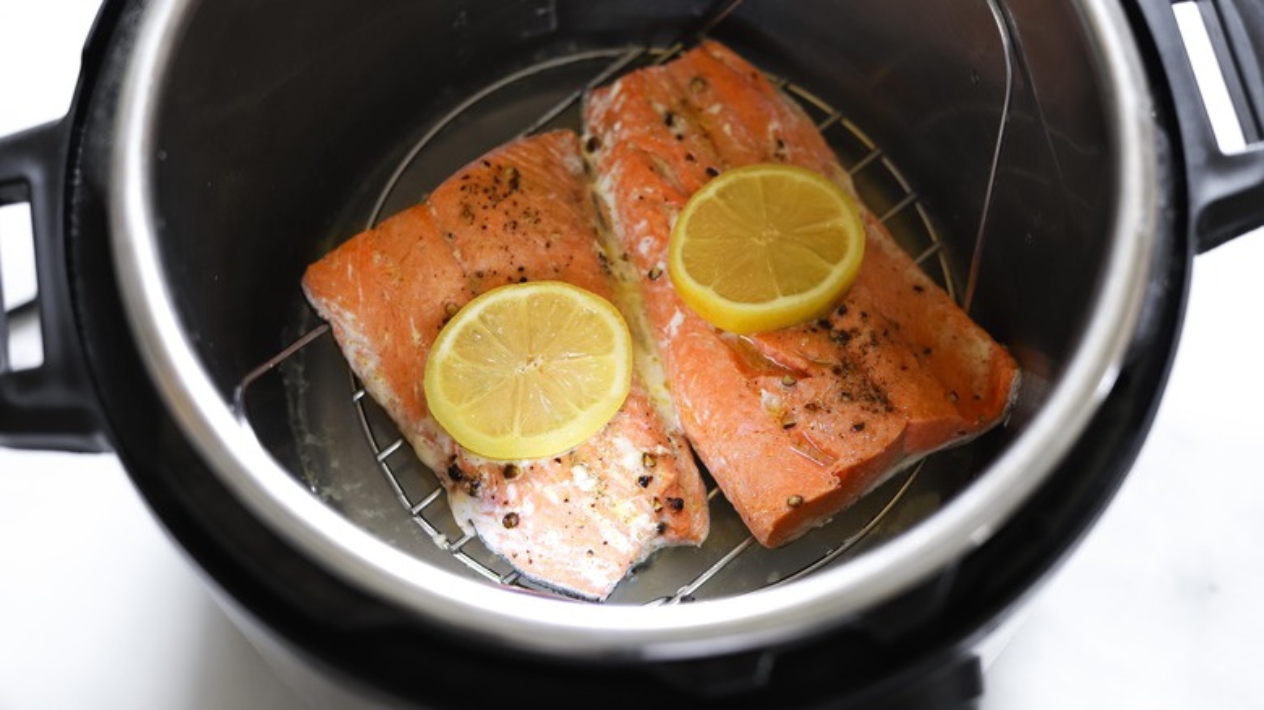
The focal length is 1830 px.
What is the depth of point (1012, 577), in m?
0.418
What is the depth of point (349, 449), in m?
0.545
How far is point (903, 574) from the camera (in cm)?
40.0
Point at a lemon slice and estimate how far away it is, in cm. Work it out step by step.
Position in the image: (529, 370)
Endpoints: (428, 402), (631, 337)
Apparent size = sqrt((631 - 428)^2 + (402 - 337)^2) = 213 px
Physical size ≈ 6.0 cm
Distance from the camera = focal length * physical size / apparent size = 1830 * 6.0 / 213 = 51.5 cm
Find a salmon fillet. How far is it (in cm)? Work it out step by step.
Position in the image: (804, 373)
Endpoints: (634, 72), (887, 475)
Apparent size = sqrt((887 - 634)^2 + (475 - 72)^2) = 476 px
Physical size ≈ 13.7 cm
Distance from the camera = focal length * physical size / apparent size = 1830 * 13.7 / 476 = 52.7 cm
